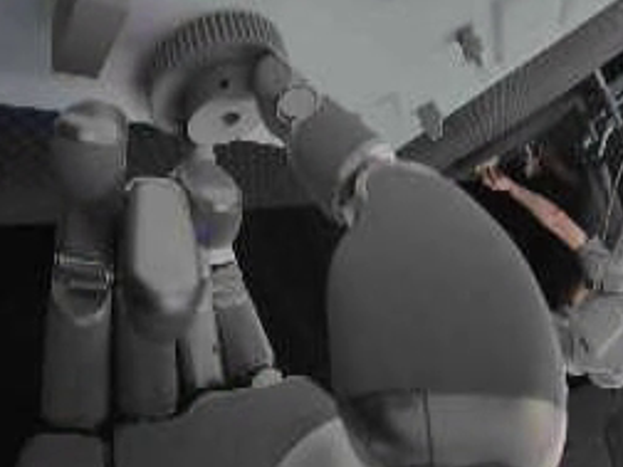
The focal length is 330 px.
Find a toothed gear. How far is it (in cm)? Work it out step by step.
Pixel: (194, 48)
Opposite edges: (151, 98), (264, 18)
Apparent span = sqrt((264 - 151)**2 + (98 - 18)**2) = 138 px
True span ~ 4.7 cm
Distance = focal length * true span / apparent span = 330 * 4.7 / 138 = 11.2 cm
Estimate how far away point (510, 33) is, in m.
0.191
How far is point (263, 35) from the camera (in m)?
0.116
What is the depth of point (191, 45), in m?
0.107
